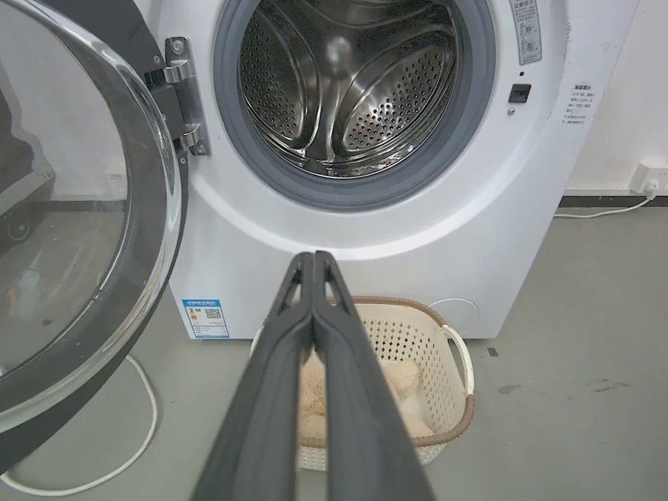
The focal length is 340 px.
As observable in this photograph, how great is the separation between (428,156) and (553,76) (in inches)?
6.65

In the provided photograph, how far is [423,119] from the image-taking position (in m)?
0.476

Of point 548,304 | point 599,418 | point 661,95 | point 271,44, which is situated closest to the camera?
point 271,44

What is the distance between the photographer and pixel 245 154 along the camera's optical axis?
459 mm

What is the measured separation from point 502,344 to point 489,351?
1.44 inches

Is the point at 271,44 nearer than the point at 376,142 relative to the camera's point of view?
Yes

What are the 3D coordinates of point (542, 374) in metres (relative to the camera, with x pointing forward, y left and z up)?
(0.657, -0.395, -0.235)

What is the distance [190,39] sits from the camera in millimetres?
375

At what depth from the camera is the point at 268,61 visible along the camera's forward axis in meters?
0.460

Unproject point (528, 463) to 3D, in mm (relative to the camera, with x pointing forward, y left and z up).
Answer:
(531, -300, -330)

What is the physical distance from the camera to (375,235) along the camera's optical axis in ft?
1.771

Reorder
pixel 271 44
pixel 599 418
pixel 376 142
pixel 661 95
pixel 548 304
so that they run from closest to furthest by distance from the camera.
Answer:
pixel 271 44 → pixel 376 142 → pixel 599 418 → pixel 548 304 → pixel 661 95

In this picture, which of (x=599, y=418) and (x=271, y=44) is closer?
(x=271, y=44)

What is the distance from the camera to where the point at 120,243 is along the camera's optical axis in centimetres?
34.1

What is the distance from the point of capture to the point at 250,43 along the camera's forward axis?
16.74 inches

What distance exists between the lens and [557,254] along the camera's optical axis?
0.945m

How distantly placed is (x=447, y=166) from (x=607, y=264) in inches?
28.75

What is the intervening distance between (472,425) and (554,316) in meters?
0.355

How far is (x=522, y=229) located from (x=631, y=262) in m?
0.652

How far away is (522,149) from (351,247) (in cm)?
27.5

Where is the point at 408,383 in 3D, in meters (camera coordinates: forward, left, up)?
(0.573, -0.121, -0.220)

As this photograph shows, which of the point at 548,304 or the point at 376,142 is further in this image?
the point at 548,304

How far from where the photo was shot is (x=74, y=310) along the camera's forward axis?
1.045ft
